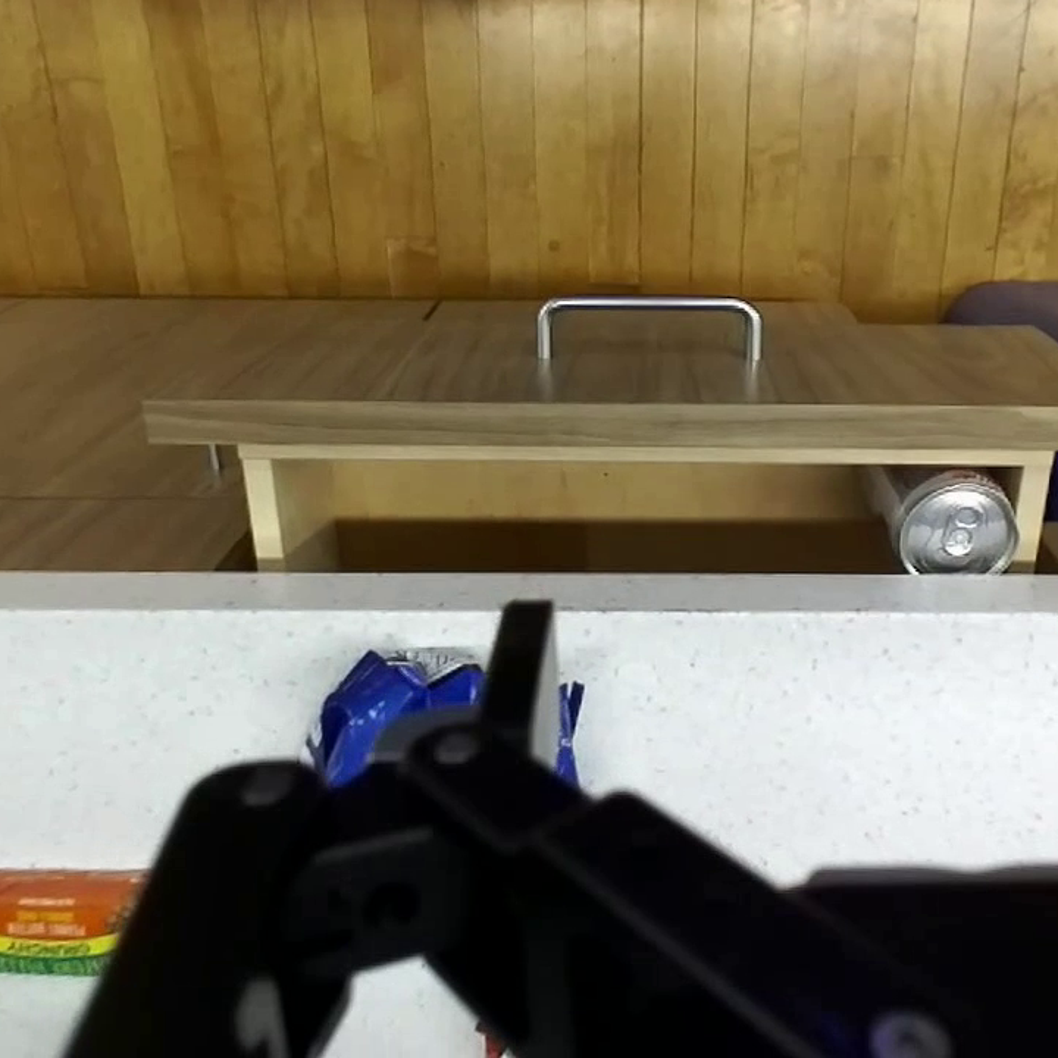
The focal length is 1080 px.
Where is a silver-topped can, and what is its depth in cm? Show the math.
Pixel: (944, 509)
Opposite edges: (885, 520), (1014, 520)
Size in the image = 1014 − 885 = 129 px
Physical size ≈ 5.8 cm
Depth = focal length × physical size ÷ size in the image = 1080 × 5.8 ÷ 129 = 48.6 cm
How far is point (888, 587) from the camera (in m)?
0.463
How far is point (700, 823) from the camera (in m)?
0.483
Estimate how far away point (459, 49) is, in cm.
112.1
